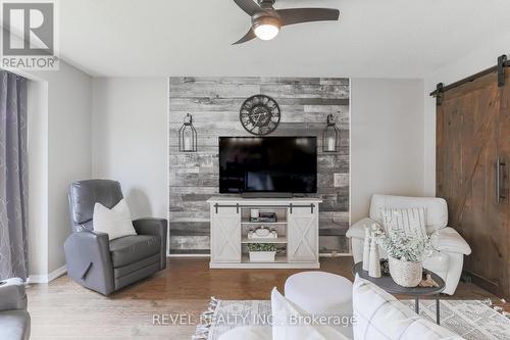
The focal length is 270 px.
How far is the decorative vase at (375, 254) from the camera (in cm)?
194.4
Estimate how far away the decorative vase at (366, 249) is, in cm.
204.3
